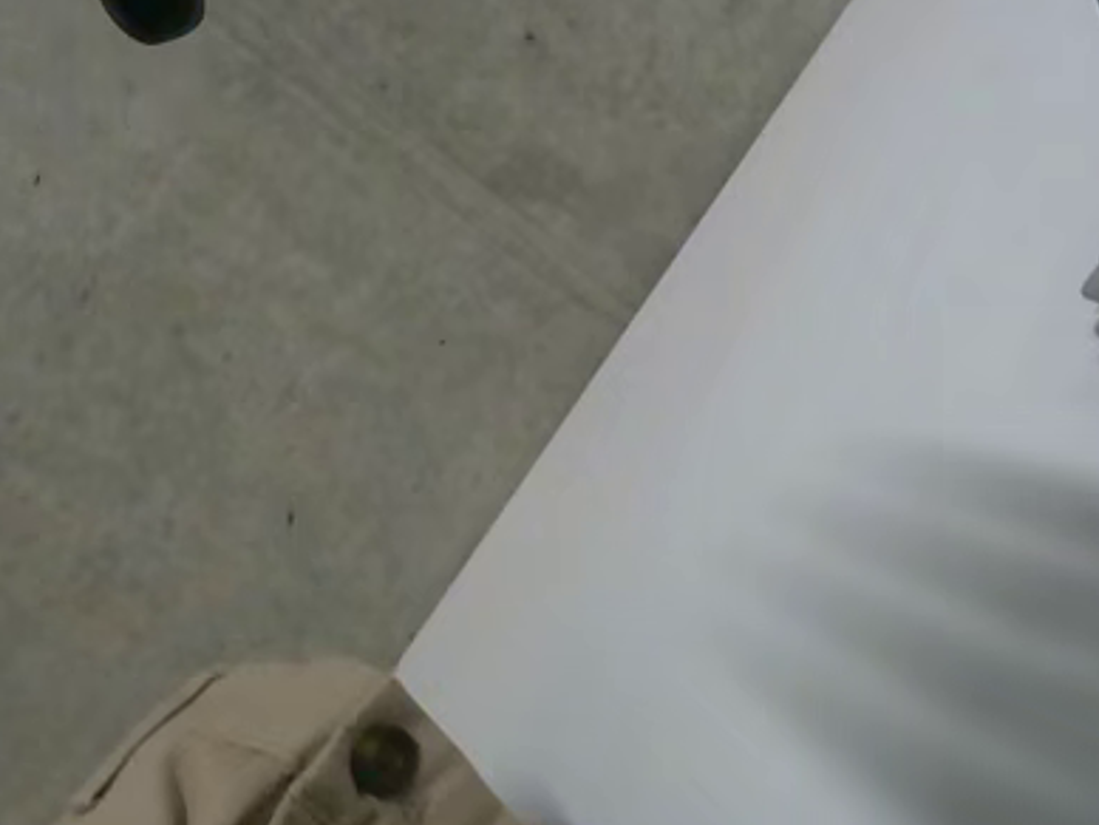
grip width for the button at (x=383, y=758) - 1.9cm
